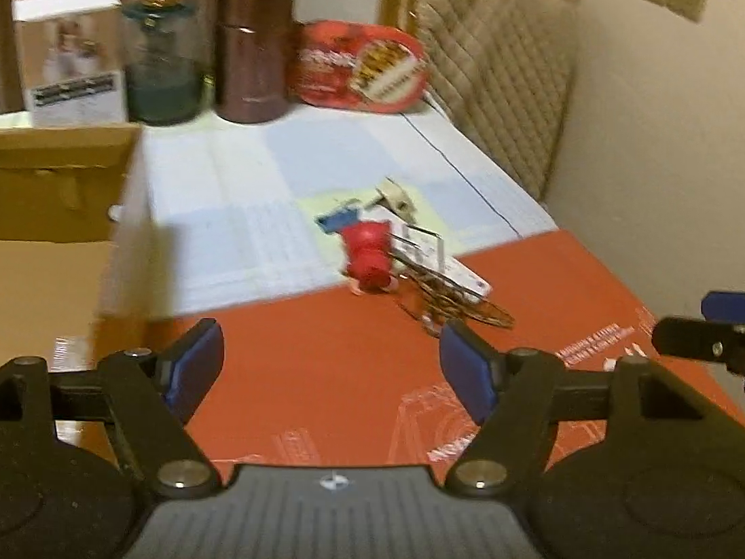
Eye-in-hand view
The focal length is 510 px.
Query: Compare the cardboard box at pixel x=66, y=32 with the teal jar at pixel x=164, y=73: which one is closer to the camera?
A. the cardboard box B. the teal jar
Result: A
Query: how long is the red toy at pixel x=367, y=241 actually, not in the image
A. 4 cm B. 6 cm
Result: B
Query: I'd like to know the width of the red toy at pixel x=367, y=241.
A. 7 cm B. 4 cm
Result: B
